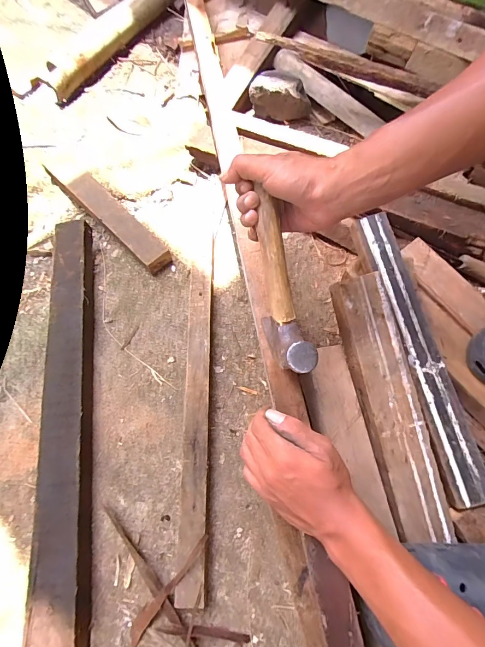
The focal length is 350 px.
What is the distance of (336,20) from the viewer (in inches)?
27.93

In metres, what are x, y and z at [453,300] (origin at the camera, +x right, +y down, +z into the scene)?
(0.308, -0.034, 0.515)

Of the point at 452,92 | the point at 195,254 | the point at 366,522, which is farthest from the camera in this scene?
the point at 195,254

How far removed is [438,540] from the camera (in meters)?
0.41

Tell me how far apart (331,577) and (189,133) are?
0.79 m

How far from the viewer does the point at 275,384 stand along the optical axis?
41.6cm

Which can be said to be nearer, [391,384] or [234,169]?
[234,169]

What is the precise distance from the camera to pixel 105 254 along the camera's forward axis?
62.7 cm

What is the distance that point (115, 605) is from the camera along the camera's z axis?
41.7 centimetres

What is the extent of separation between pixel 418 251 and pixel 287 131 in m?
0.32

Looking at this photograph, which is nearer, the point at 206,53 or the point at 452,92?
the point at 452,92

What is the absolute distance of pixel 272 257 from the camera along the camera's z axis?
14.21 inches

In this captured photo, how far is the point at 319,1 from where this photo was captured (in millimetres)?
688

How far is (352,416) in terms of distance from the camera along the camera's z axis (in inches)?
17.44

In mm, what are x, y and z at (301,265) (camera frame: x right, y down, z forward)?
(100, -98, 603)

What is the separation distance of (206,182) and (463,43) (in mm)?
480

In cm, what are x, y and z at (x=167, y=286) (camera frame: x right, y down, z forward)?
(-12.5, -6.2, 59.3)

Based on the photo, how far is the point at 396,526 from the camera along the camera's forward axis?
0.41m

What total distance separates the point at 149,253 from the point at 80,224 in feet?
0.45

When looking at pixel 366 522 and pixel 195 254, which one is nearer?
pixel 366 522

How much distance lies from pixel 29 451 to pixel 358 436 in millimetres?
443

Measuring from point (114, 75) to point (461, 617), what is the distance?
1090 millimetres

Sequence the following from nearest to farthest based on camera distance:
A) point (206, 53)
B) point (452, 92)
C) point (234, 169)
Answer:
1. point (452, 92)
2. point (234, 169)
3. point (206, 53)
